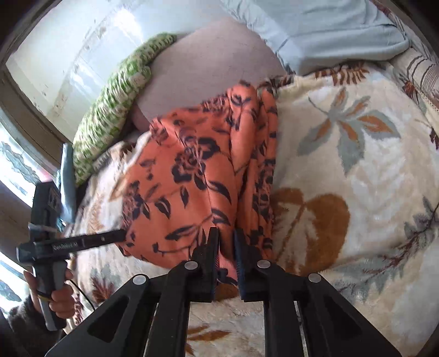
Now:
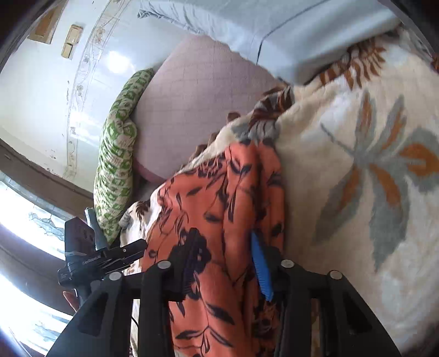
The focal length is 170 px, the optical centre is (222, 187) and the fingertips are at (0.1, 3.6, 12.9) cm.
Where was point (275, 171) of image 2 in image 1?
[273, 107]
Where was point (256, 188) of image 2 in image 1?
[257, 114]
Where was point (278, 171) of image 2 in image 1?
[275, 109]
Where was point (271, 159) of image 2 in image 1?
[270, 100]
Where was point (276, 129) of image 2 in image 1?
[277, 93]
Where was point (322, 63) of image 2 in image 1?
[321, 64]
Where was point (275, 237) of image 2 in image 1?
[272, 138]
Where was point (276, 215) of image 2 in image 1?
[272, 128]
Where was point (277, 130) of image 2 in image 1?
[277, 94]
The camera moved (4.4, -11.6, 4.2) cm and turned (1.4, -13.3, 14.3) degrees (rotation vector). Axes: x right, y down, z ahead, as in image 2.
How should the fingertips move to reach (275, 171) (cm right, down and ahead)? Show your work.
In image 1: (273, 107)
Lens distortion: too large to triangulate
Estimated depth ≈ 16.1 cm
Right of the camera ≈ 5.3 cm
Down from the camera ≈ -1.6 cm
Offset = (right, down, depth) - fingertips = (5.3, -1.6, 16.1) - (0.1, 3.6, 12.9) = (5.2, -5.2, 3.2) cm
Between the fingers? no
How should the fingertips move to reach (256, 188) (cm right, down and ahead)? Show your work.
In image 1: (257, 114)
Lens distortion: too large to triangulate
Estimated depth ≈ 14.5 cm
Right of the camera = (x - centre x) * depth / focal length = (256 - 222) * 14.5 / 170 = 2.9 cm
Down from the camera = (y - centre y) * depth / focal length = (188 - 187) * 14.5 / 170 = 0.1 cm
Offset = (right, down, depth) - fingertips = (2.9, 0.1, 14.5) - (0.1, 3.6, 12.9) = (2.8, -3.5, 1.6) cm
Between the fingers? no
